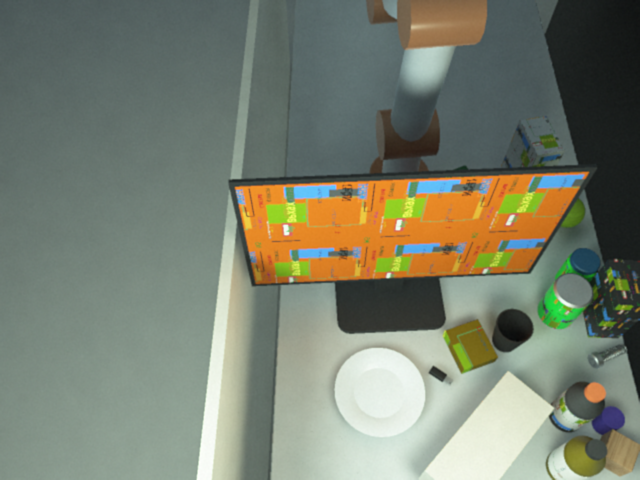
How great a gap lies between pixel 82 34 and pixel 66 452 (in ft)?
5.918

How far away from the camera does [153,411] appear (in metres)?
1.813

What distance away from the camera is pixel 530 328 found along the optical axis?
1.143m

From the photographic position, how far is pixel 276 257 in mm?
1094

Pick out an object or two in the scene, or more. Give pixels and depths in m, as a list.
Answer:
- plate [379,392]: 1.149 m
- can [565,301]: 1.128 m

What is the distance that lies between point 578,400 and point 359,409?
38.2cm

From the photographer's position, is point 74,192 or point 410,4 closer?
point 410,4

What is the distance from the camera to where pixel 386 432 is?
1.101m

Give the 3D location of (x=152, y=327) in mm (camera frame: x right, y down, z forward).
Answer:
(-541, 283, 1952)

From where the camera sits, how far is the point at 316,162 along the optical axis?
4.717ft

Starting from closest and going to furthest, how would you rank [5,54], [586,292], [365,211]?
[365,211], [586,292], [5,54]

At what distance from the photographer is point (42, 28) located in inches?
105.79

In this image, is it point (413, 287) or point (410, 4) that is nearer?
point (410, 4)

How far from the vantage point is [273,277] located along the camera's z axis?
1160mm

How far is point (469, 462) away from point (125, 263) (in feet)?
4.714

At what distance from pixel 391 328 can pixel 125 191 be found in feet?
4.531

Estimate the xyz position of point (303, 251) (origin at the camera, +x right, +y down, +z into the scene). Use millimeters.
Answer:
(-30, 21, 1080)

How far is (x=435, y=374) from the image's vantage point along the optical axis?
3.799ft
